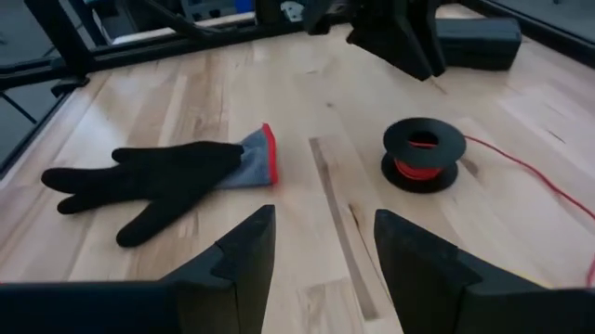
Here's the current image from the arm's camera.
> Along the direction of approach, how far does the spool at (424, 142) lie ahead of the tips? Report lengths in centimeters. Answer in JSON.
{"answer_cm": 16.1}
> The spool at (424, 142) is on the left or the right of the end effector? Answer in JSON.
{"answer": "right"}
